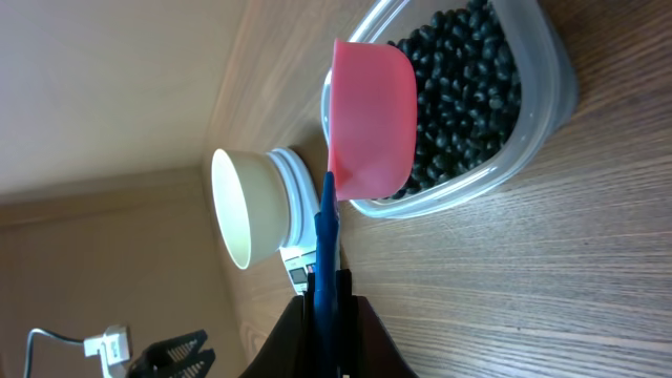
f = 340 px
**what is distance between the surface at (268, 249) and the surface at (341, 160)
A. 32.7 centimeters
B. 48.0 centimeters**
A

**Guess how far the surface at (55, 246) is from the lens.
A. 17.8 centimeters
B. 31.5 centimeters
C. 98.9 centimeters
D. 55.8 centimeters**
C

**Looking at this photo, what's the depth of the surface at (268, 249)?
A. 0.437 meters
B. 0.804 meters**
A

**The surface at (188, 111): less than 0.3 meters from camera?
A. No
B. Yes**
A

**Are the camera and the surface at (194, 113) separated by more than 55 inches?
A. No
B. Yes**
A

